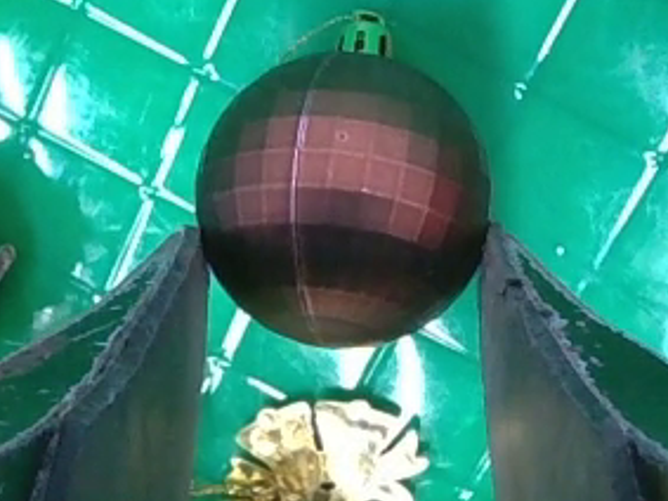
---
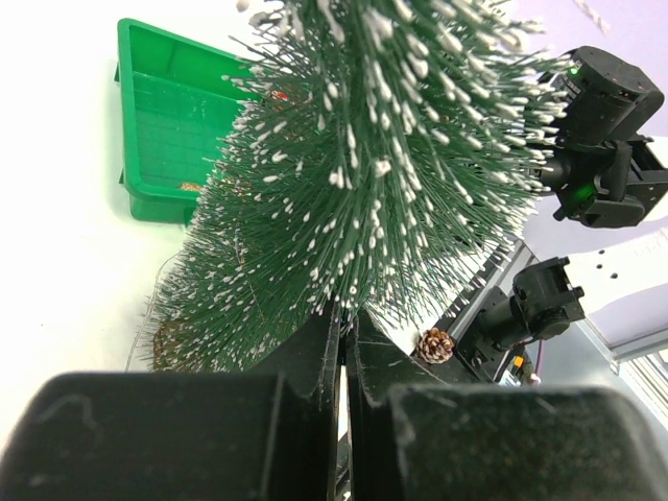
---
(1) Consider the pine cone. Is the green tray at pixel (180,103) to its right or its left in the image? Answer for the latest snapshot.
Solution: left
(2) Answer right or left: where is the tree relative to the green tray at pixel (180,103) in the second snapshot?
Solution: right
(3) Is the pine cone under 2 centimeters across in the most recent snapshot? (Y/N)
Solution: N
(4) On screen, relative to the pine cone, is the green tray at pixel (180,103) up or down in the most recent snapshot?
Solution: up
